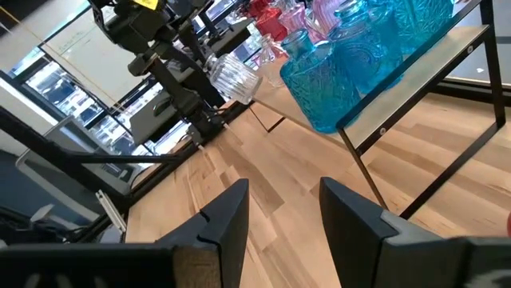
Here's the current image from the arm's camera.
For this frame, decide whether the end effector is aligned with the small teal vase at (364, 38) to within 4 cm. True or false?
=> False
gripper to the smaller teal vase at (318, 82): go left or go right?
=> I'm going with right.
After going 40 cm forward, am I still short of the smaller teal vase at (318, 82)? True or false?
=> False
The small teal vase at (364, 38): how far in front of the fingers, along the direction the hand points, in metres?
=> Estimated 0.172 m.
